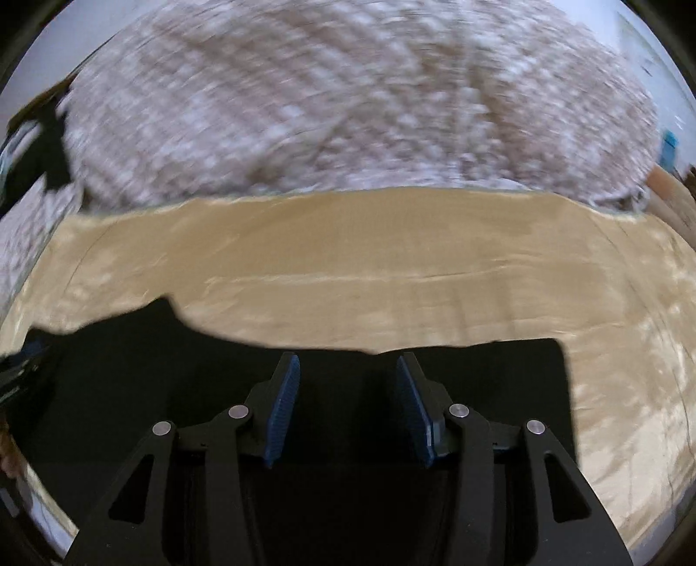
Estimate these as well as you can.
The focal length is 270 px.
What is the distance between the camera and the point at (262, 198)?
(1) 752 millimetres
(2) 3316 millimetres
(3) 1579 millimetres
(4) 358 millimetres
4
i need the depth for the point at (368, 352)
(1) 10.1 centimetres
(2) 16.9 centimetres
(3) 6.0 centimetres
2
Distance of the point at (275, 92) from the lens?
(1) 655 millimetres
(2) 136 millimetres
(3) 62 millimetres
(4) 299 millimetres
4
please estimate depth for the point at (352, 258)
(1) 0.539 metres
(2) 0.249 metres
2
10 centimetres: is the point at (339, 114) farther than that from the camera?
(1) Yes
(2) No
1
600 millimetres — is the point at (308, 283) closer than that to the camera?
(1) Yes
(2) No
1
